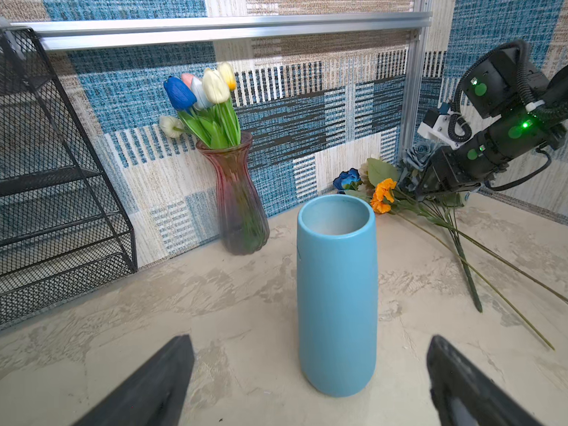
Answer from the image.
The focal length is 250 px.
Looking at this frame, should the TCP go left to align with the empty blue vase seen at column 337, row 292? nope
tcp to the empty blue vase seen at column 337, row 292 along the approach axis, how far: around 10.4 cm
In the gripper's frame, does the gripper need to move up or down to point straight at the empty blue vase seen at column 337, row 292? down
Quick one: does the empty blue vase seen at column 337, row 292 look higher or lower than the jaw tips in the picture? higher
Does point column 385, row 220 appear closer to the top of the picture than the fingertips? yep
